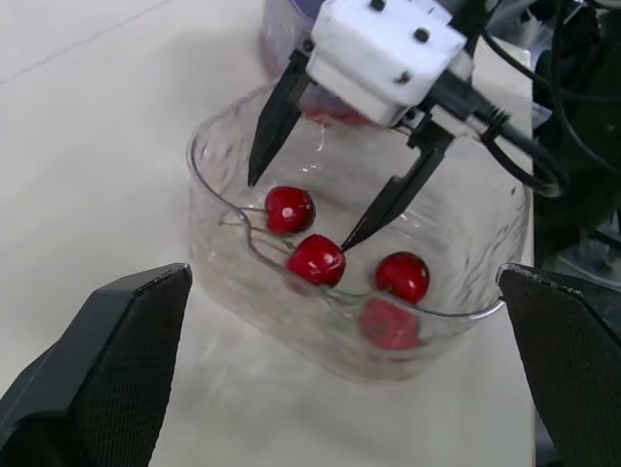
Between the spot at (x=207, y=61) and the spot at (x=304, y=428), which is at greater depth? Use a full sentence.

Between the spot at (x=207, y=61) and the spot at (x=304, y=428), the object deeper in the scene is the spot at (x=207, y=61).

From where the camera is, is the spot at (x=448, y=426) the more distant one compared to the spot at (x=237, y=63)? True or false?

False

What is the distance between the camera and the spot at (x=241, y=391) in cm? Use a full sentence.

The spot at (x=241, y=391) appears at a camera distance of 20.2 centimetres.

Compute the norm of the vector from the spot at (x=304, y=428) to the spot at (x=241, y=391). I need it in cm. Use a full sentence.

The distance of the spot at (x=304, y=428) from the spot at (x=241, y=391) is about 3.3 centimetres.

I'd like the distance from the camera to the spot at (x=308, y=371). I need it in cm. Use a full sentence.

From the lens, the spot at (x=308, y=371) is about 21.7 centimetres away.

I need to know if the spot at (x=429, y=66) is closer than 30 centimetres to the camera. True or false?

True

